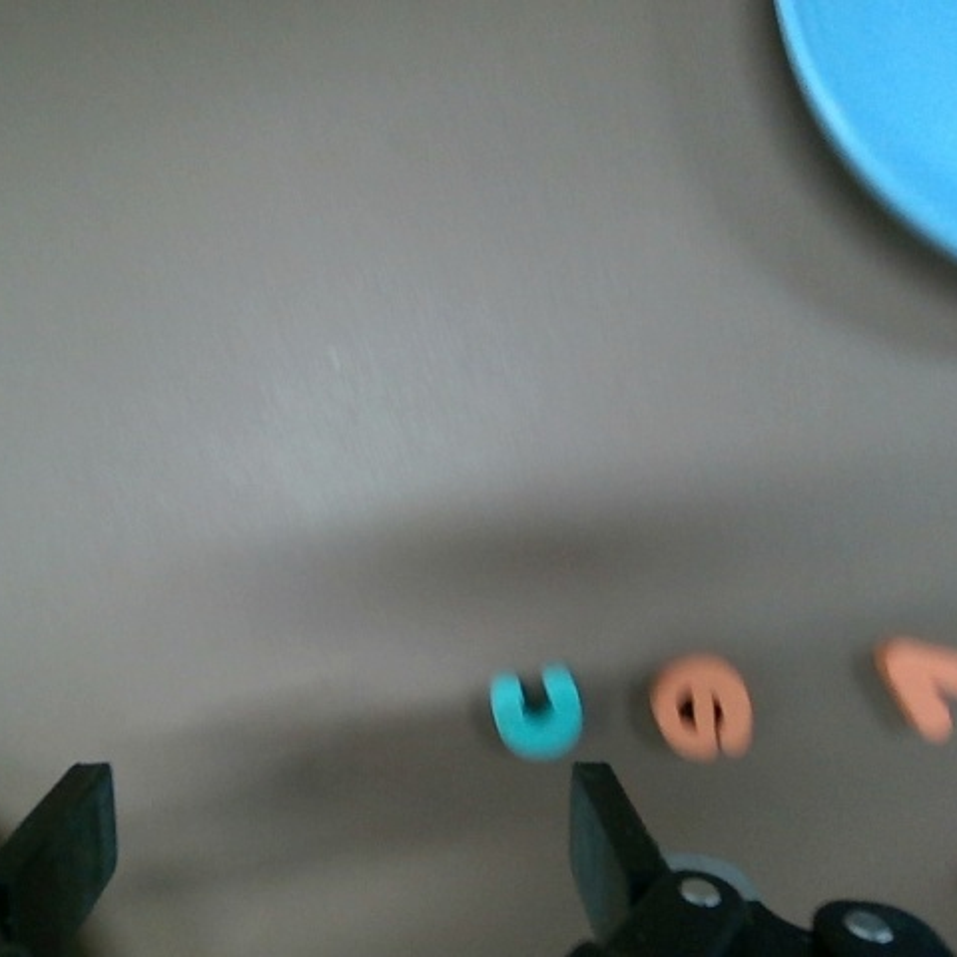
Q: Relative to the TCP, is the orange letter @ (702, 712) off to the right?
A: yes
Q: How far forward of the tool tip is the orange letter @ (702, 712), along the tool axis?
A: about 4.7 centimeters
